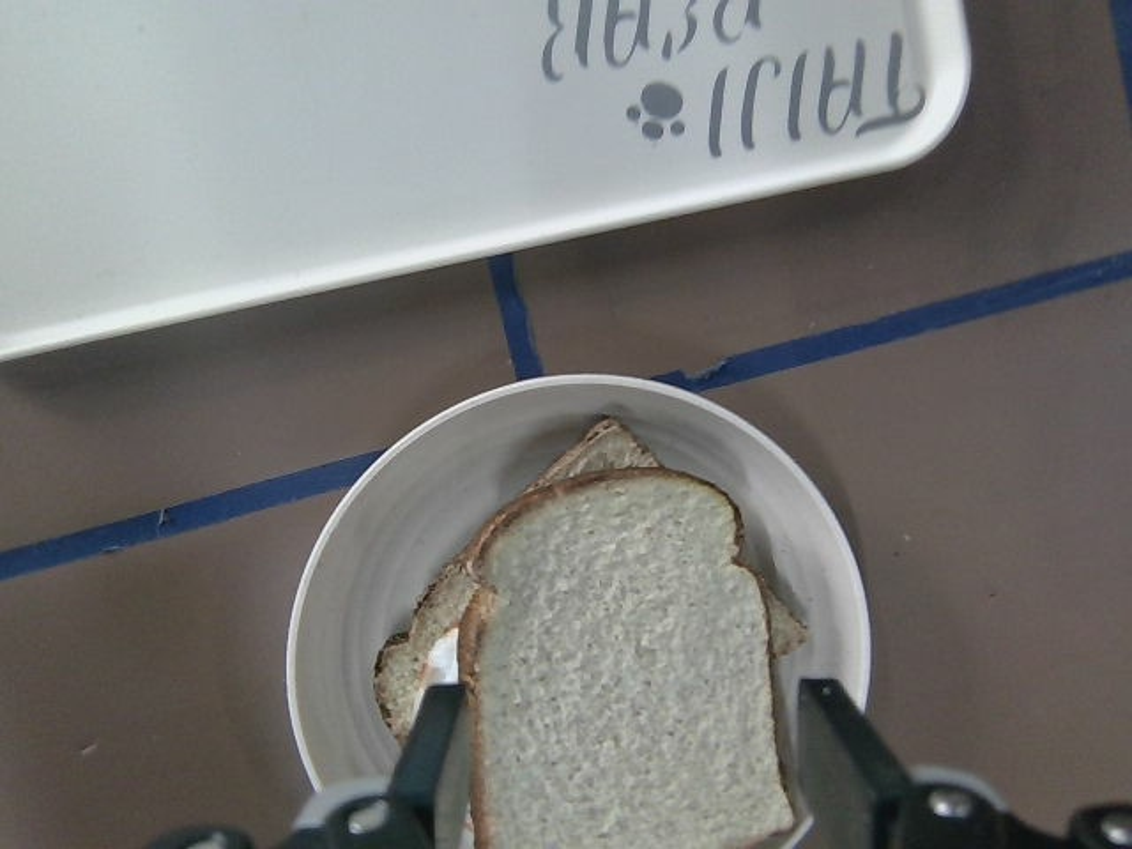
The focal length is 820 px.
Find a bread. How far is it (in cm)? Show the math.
Location: (614, 635)
Endpoints: (463, 676), (768, 651)
Size in pixels = √((768 − 463)² + (676 − 651)²) = 306 px
Real size ≈ 10.1 cm
Distance = focal length × real size / size in pixels = 820 × 10.1 / 306 = 27.1 cm
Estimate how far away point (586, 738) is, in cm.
26.2
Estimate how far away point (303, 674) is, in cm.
27.6
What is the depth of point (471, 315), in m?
0.29
